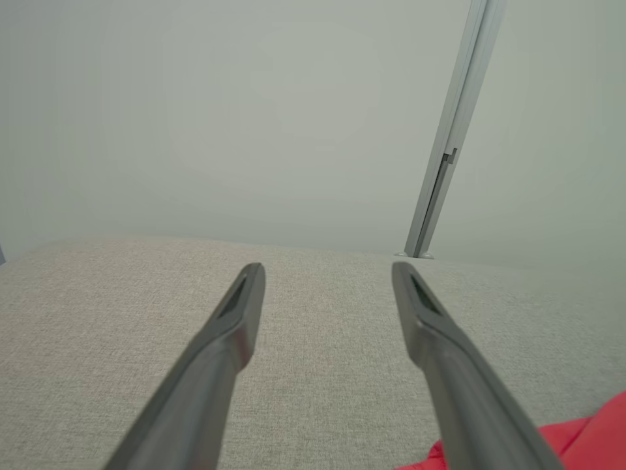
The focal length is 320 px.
what depth is the spot at pixel [362, 44] at
=> 545 mm
What distance is there between the spot at pixel [243, 295] and the spot at pixel [362, 44]?
=> 583 mm
How far is the spot at pixel [183, 44] from me, looking through this camera?
=> 546 mm
depth from camera for the spot at pixel [170, 223]
=> 707 mm
Give me the depth of the spot at pixel [460, 63].
=> 552 mm
Pick the farther one: the spot at pixel [401, 112] or the spot at pixel [243, 295].
=> The spot at pixel [401, 112]
The spot at pixel [559, 237]: less than 560 mm from camera?
=> No
So how far is the spot at pixel [183, 44] from the spot at pixel [460, 63]?
=> 487 mm
